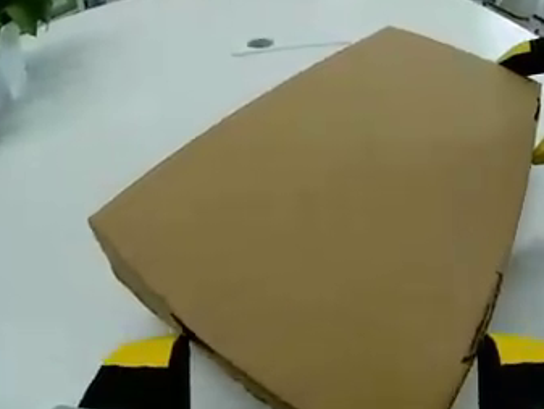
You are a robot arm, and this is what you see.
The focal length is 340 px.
Range to the spot at pixel [265, 62]? Reply in plain English.
Answer:
Somewhere near 42.4 cm.
How far off is the spot at pixel [383, 366] from the spot at pixel [451, 322]? Reply in plain English.
Answer:
Approximately 2.7 cm.
Checking: how far is the spot at pixel [388, 55] from my camera right now? Reply in plain English.
Answer:
About 21.5 cm from the camera.
Taking depth into account, what's the distance between the spot at pixel [301, 170] and the spot at pixel [543, 81]? Reply in plain English.
Answer:
roughly 52.0 cm
Between the spot at pixel [543, 81] and the spot at pixel [383, 366], which is at greater depth? Reply in plain English.
Answer:
The more distant is the spot at pixel [543, 81].
How much further from the camera does the spot at pixel [44, 144] appear to be than the spot at pixel [451, 322]? Reply in plain English.
Answer:
It's 24.8 cm deeper.
Can you tell how far the spot at pixel [301, 170] is from the camera? Reply in plain English.
Answer:
Maybe 14.2 cm.
